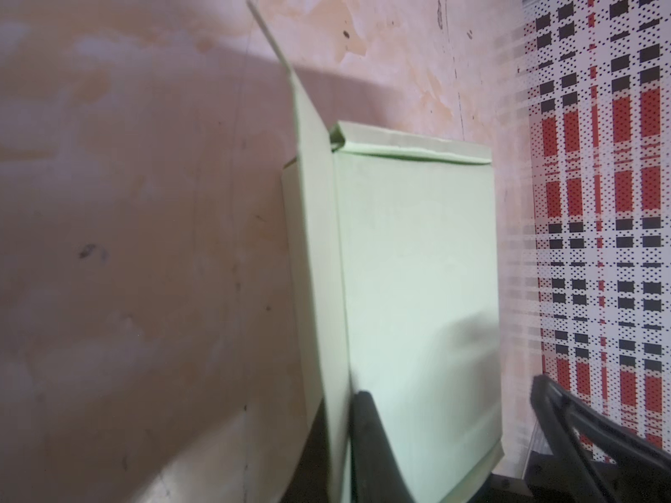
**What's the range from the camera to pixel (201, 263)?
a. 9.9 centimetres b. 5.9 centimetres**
a

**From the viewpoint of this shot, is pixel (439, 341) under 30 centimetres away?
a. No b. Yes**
b

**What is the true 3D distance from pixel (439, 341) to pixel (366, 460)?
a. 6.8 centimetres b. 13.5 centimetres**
a

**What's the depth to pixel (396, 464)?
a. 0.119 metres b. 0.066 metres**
b

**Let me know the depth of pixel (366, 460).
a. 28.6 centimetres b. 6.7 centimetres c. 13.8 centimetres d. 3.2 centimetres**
b

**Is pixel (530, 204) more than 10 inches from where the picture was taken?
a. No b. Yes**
b

